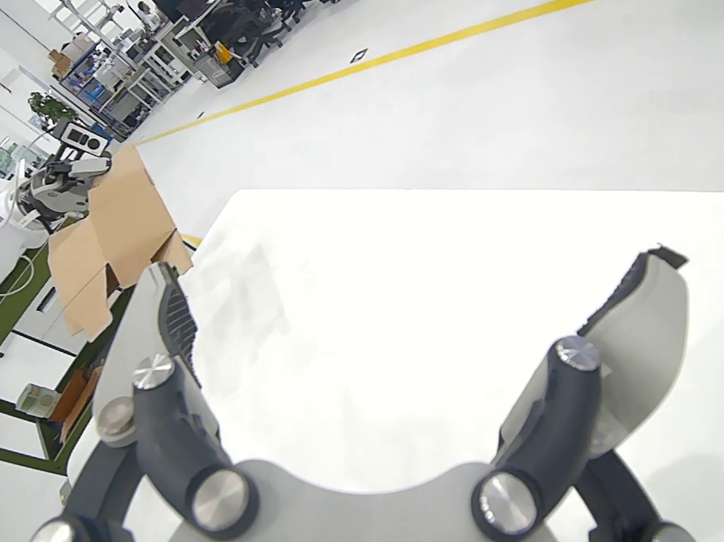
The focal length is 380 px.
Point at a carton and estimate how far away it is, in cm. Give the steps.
Position in the image: (102, 253)
Edges: (53, 282), (163, 202)
Apparent span = sqrt((163 - 53)^2 + (282 - 202)^2) = 136 px
Actual span ≈ 16.2 cm
Distance = focal length * actual span / apparent span = 380 * 16.2 / 136 = 45.3 cm
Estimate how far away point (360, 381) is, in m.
0.375
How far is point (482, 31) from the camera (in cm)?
160.9
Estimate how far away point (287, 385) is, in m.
0.427
